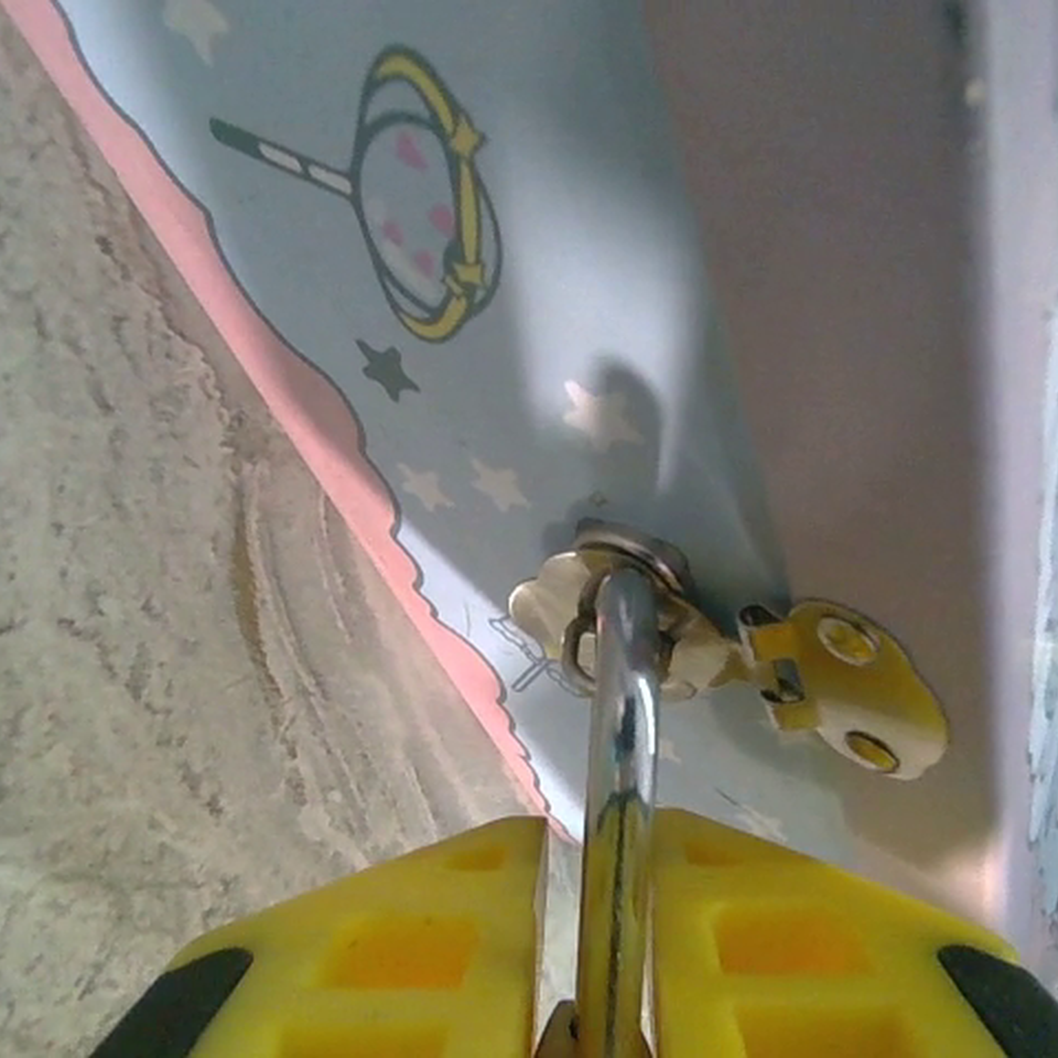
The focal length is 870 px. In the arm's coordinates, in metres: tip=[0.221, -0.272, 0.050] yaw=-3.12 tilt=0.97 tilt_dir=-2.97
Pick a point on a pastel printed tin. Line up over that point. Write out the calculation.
Pastel printed tin: pixel (521, 265)
Where the gripper would land: (358, 748)
Error right in the picture ≈ -0.018 m (measured in the arm's xy plane; from this camera angle, the point appears right of the landing spot)
Error up in the picture ≈ 0.061 m
Picture right, in the arm's axes = (cos(yaw), sin(yaw)) = (cos(-3.12), sin(-3.12)) = (-1.000, -0.022)
Picture up, in the arm's axes = (-sin(yaw), cos(yaw)) = (0.022, -1.000)
Move = error right * picture right + error up * picture up = -0.018 * (-1.000, -0.022) + 0.061 * (0.022, -1.000) = (0.019, -0.061) m
Target = tip + move = (0.221, -0.272) + (0.019, -0.061) = (0.240, -0.333) m
Length of the move = sqrt(0.019^2 + (-0.061)^2) = 0.064 m
Lined up already (within 0.02 m)? 0.064 >= 0.02, so no
